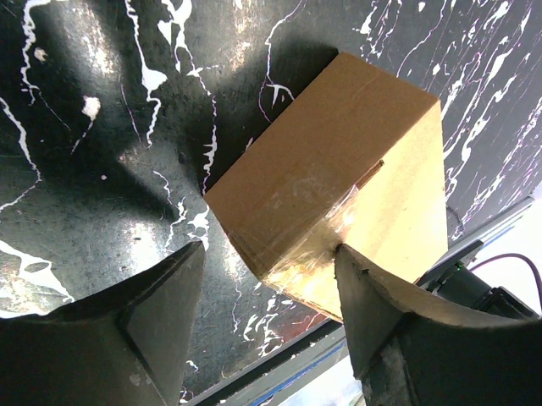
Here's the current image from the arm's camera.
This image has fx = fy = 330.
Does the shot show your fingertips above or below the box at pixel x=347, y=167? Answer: Below.
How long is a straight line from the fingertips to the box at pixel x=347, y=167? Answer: Approximately 53 millimetres.
